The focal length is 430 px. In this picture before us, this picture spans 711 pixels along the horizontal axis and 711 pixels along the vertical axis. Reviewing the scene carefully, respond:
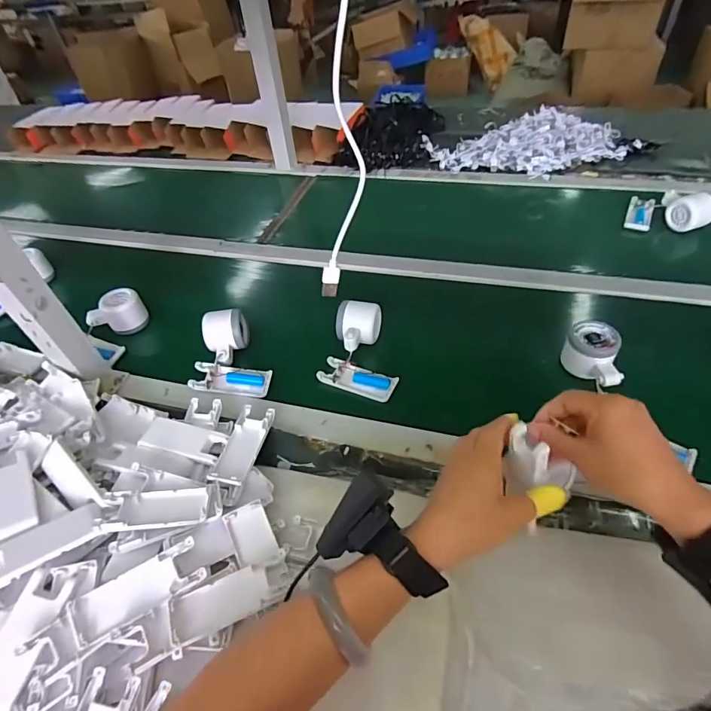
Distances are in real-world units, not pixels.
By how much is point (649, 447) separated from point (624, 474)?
2.8cm

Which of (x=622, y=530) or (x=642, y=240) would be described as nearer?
(x=622, y=530)

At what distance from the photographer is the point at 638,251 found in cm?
78.1

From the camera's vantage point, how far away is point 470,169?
96.3 cm

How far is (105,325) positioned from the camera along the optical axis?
2.242ft

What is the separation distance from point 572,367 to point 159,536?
0.51 metres

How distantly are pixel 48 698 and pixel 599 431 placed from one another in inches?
19.02

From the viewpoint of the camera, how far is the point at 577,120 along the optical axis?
100.0 cm

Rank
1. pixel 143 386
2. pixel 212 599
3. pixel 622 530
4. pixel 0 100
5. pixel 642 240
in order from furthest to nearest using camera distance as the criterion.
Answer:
pixel 0 100 → pixel 642 240 → pixel 143 386 → pixel 622 530 → pixel 212 599

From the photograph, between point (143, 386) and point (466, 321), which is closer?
point (143, 386)

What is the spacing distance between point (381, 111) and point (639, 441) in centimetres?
110.2

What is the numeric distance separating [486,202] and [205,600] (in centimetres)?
85.4

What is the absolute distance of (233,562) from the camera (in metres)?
0.41

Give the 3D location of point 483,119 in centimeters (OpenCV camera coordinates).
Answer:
(33.4, -61.8, 113.5)

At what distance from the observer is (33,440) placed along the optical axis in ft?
1.56

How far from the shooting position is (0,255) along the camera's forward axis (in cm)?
46.4

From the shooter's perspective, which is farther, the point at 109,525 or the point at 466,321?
the point at 466,321

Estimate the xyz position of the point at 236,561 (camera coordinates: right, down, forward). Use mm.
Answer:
(-112, 194, 409)

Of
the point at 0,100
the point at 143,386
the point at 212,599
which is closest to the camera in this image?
the point at 212,599

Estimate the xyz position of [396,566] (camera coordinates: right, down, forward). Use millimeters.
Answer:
(30, 153, 314)

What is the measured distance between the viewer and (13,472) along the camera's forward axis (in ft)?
1.45

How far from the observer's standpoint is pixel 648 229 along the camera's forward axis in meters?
0.76

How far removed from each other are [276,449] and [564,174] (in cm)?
82.8
